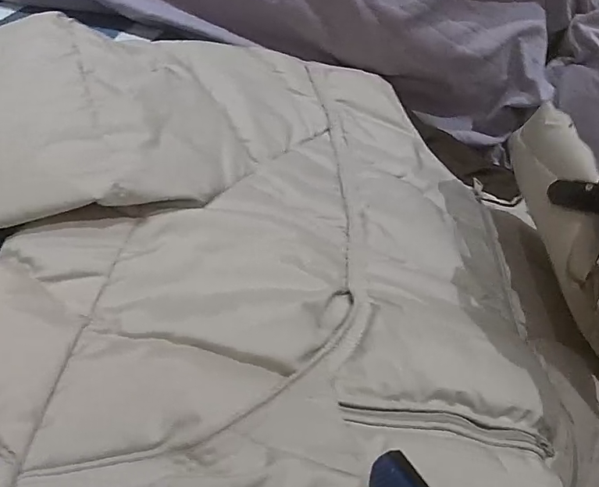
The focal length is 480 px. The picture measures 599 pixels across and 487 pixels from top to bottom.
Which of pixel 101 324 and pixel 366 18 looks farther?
pixel 366 18

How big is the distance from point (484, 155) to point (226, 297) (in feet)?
1.377

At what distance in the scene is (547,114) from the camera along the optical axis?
0.299 metres

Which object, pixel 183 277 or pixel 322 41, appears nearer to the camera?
pixel 183 277

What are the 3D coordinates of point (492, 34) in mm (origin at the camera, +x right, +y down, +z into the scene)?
(206, -214, 428)

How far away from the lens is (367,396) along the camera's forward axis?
0.602 ft

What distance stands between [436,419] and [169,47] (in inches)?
11.89

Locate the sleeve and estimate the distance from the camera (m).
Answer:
[572,240], 0.254 m

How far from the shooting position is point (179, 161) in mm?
226

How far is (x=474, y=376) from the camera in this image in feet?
0.681

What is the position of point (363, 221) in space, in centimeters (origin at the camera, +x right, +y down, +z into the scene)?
(3.8, -1.3, 28.2)

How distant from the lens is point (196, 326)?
175mm

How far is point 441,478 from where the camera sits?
159 millimetres

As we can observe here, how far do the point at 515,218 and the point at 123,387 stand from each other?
15.69 inches

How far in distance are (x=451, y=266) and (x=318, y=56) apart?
23.8cm

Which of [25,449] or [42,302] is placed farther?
[42,302]

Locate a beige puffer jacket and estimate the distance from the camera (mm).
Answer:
[215, 316], 181 mm

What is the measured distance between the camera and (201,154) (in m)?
0.241

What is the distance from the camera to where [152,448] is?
0.443 ft
